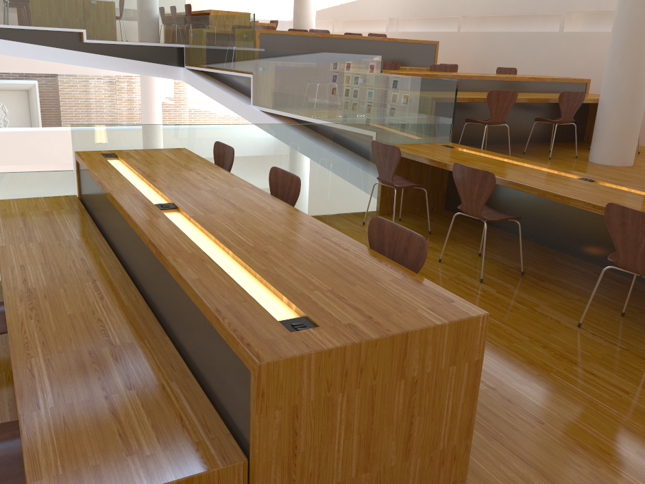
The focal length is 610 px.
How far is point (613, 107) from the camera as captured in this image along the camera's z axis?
597cm

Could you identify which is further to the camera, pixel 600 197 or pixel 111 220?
pixel 600 197

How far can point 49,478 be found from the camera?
1.52 metres

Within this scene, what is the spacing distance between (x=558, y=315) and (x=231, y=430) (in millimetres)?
2243

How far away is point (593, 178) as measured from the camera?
4083mm

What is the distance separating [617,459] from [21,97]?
14404 mm

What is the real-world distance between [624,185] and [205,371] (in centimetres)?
313

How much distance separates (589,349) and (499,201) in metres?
2.17

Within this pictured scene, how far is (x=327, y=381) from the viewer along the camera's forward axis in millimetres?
1607

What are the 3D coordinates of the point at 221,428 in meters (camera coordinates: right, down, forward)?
(-0.29, 0.53, 1.75)

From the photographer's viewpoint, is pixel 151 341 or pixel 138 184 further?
pixel 138 184

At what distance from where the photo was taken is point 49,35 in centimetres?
964

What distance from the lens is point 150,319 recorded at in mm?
2408

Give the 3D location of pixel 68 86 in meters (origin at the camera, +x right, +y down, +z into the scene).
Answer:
(-5.82, -3.56, 14.01)

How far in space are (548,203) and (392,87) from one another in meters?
2.21

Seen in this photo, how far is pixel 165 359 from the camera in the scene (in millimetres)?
2112

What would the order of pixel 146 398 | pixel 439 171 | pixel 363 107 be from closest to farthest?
pixel 146 398 < pixel 439 171 < pixel 363 107

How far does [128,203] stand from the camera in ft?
9.43

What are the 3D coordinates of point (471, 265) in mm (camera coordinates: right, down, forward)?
(1007, 160, 4102)

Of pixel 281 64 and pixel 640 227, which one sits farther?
pixel 281 64

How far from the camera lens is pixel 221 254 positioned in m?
2.31

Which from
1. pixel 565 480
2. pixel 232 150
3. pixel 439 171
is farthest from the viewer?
pixel 439 171

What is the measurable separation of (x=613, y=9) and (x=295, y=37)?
4248mm
